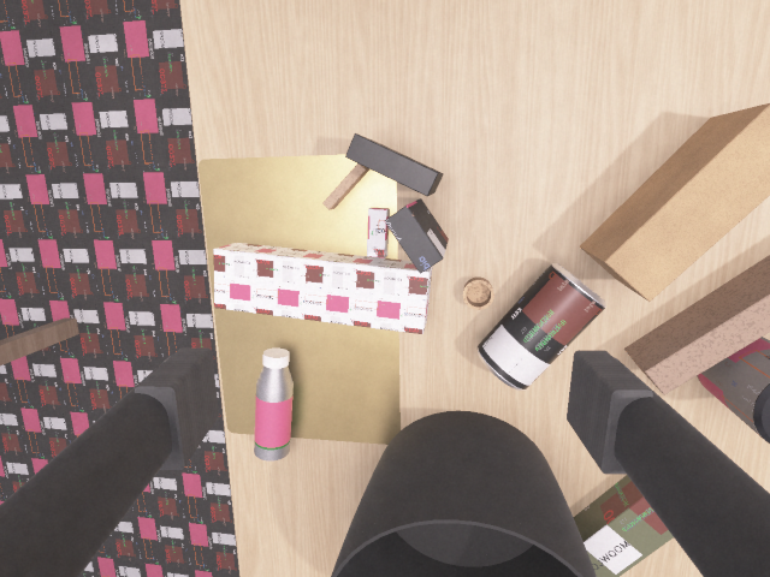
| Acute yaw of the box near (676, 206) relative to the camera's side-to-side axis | 50° |
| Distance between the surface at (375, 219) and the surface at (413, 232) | 12.2 cm |
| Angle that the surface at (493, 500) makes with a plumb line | 1° |
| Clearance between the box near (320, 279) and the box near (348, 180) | 4.9 cm |
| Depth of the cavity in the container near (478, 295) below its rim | 1.5 cm |
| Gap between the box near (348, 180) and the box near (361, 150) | 0.5 cm |
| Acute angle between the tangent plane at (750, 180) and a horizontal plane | 0° |
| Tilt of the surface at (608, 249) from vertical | 1° |
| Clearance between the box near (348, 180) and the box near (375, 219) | 2.9 cm |
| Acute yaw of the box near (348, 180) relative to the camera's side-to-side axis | 46° |
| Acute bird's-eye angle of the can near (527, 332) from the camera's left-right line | 53° |
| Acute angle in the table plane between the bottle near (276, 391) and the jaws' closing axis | 84° |
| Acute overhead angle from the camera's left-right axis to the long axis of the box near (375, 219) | 87° |
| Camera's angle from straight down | 16° |
